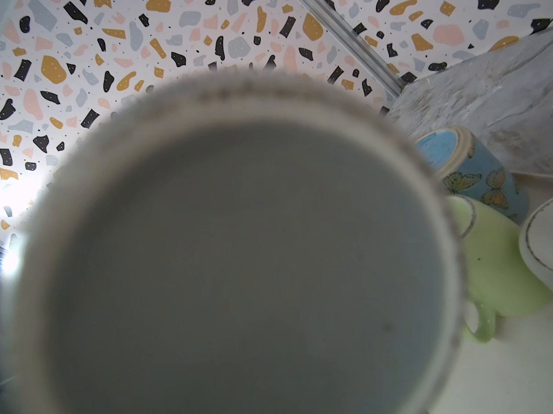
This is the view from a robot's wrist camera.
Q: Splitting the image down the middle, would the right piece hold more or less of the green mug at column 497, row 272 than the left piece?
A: more
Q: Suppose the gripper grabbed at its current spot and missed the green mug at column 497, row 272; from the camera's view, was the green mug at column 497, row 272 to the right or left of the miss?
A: right
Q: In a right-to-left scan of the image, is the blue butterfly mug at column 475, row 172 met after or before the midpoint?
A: before
